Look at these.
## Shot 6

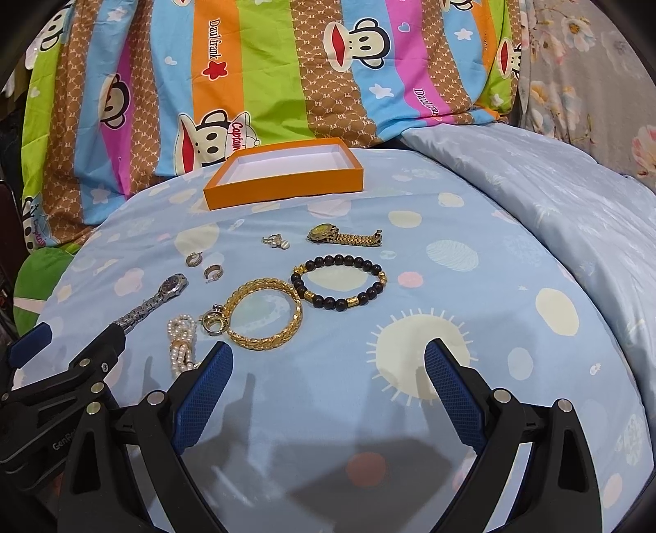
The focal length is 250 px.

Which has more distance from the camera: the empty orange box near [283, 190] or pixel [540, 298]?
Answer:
empty orange box near [283, 190]
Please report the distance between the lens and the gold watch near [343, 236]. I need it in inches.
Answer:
9.2
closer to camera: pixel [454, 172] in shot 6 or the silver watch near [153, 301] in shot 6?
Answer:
silver watch near [153, 301] in shot 6
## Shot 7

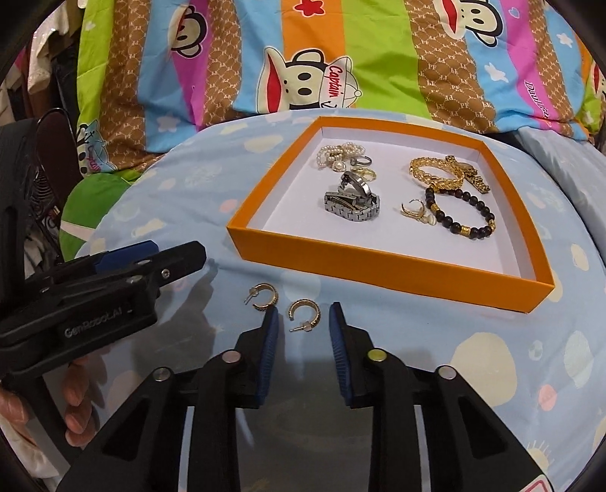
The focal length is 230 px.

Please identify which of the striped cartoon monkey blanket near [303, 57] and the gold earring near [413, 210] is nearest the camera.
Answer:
gold earring
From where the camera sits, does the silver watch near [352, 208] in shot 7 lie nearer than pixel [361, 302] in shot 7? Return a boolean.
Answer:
False
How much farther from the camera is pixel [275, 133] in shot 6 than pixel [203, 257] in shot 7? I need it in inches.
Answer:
15.4
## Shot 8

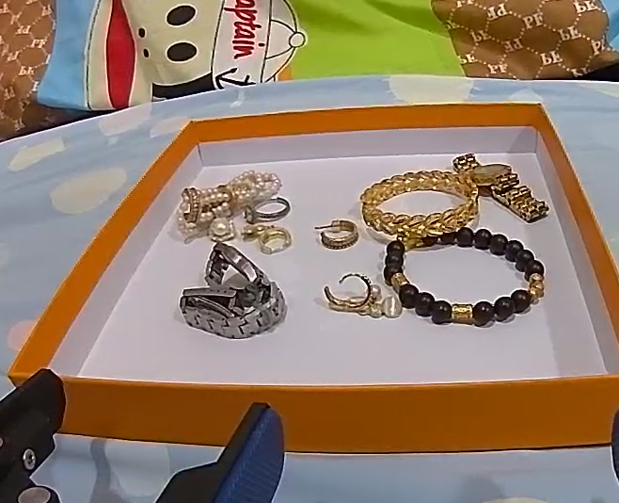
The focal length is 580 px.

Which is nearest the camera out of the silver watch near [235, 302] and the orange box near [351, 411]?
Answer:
orange box
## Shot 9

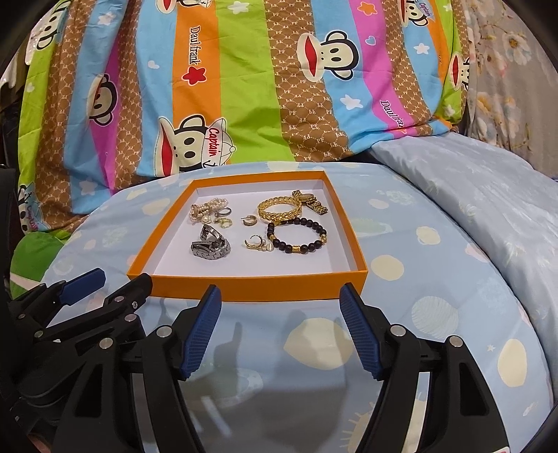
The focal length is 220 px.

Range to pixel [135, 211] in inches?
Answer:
12.4
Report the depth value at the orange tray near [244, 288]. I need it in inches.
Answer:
6.3
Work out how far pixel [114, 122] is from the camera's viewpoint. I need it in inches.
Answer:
18.4
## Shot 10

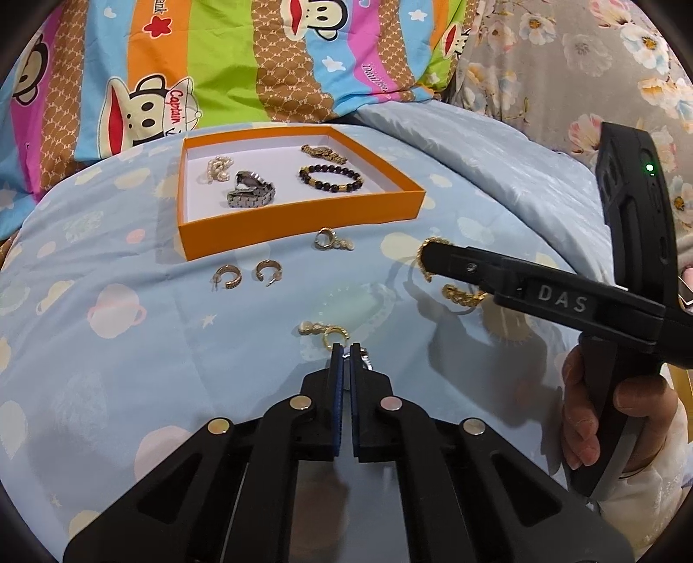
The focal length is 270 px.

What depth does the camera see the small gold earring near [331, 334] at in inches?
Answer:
5.8
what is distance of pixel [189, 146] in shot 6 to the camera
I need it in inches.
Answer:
19.2
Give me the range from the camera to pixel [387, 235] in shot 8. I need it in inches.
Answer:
10.6
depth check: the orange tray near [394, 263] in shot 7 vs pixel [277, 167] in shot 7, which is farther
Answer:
pixel [277, 167] in shot 7
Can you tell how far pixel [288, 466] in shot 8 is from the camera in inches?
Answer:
6.8
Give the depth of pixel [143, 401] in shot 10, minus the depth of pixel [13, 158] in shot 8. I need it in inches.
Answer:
-13.4
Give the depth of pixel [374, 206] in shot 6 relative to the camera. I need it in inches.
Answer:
11.0
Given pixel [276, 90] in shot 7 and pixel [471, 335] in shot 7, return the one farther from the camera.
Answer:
pixel [276, 90] in shot 7
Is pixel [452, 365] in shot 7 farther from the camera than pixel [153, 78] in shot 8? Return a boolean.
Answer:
False
